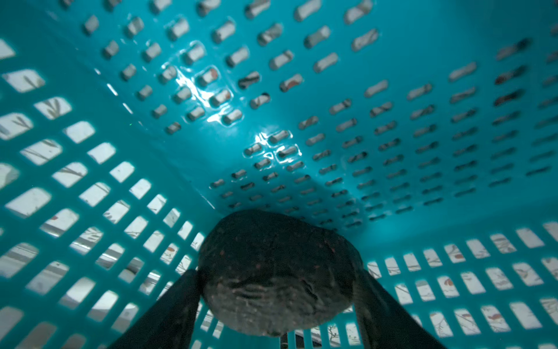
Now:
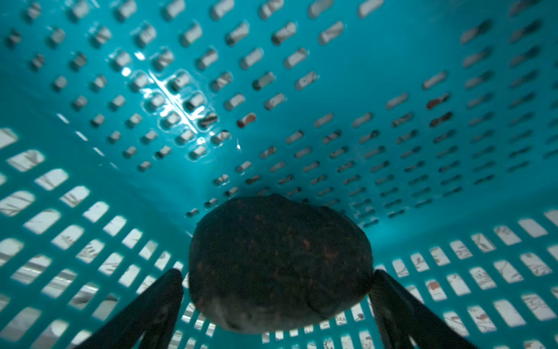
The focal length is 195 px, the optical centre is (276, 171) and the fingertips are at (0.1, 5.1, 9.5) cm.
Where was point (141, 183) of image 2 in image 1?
[168, 147]
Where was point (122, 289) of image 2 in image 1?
[147, 254]
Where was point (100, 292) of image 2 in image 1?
[126, 254]
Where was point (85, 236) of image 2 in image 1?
[111, 195]
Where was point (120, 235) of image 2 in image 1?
[145, 199]
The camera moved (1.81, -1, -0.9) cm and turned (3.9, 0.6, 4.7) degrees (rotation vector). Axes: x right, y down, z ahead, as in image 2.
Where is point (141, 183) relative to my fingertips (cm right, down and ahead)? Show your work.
Match in image 1: (168, 147)
Lens distortion: small
Corrected for the turn = (168, 147) rotated by (-3.9, -0.6, -4.7) degrees = (165, 169)
Shift in x = 165 - 141 = 24 px
Pixels from centre = 165 - 276 = -111 px
Depth = (focal length · move right - pixels from centre · move ahead) / shift = (195 · 1.81 - (-111) · (-0.9)) / 24 = (352.95 - 99.9) / 24 = 253.05 / 24 = 10.5 cm
Right of the camera = (x - centre x) · depth / focal length = (141 - 276) · 10.5 / 195 = -7.3 cm
Down from the camera = (y - centre y) · depth / focal length = (183 - 171) · 10.5 / 195 = 0.6 cm
From the fingertips = (right, down, depth) - fingertips = (-7.3, 0.6, 10.5) - (0.1, 5.1, 9.5) = (-7.4, -4.5, 1.0) cm
Between the fingers? no
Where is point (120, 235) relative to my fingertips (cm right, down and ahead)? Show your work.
Match in image 1: (145, 199)
Lens distortion: small
Corrected for the turn = (145, 199) rotated by (-3.9, -0.6, -4.7) degrees = (143, 224)
Shift in x = 143 - 120 = 23 px
Pixels from centre = 143 - 276 = -133 px
Depth = (focal length · move right - pixels from centre · move ahead) / shift = (195 · 1.81 - (-133) · (-0.9)) / 23 = (352.95 - 119.7) / 23 = 233.25 / 23 = 10.1 cm
Right of the camera ≈ -8.1 cm
Down from the camera ≈ 3.1 cm
From the fingertips = (right, down, depth) - fingertips = (-8.1, 3.1, 10.1) - (0.1, 5.1, 9.5) = (-8.2, -2.0, 0.6) cm
Between the fingers? no
